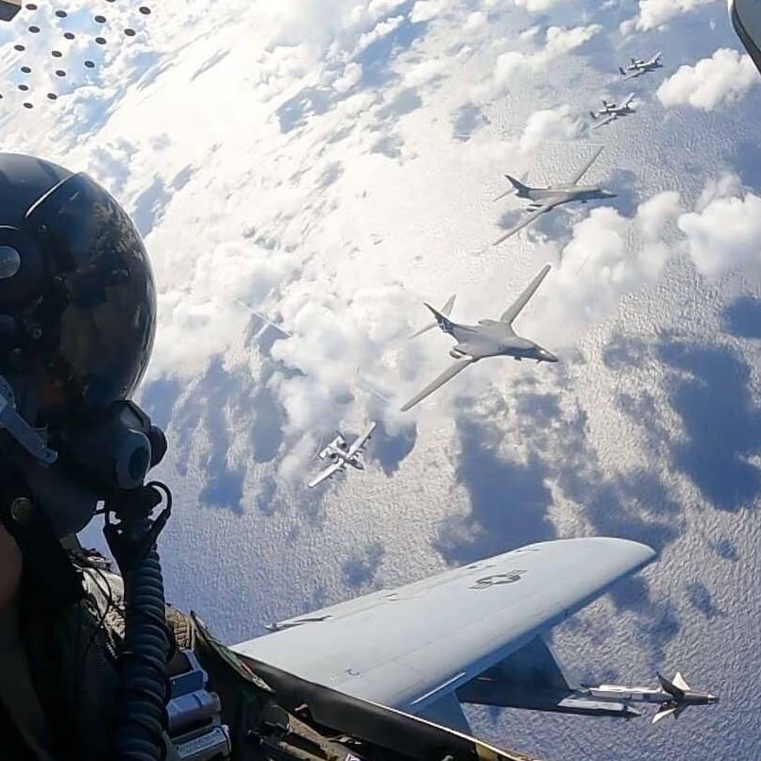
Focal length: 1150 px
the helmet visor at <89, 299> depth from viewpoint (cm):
82.3
